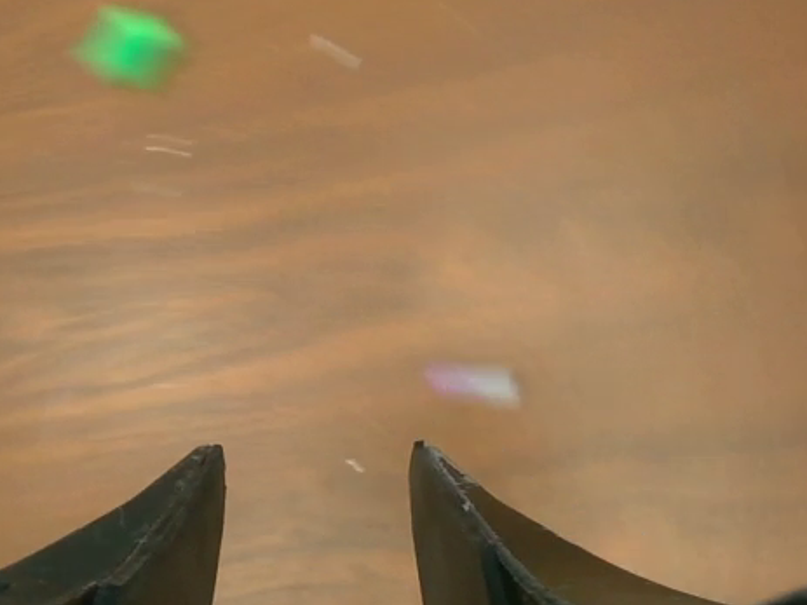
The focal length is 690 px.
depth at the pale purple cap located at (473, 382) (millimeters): 312
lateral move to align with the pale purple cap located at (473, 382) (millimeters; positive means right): 71
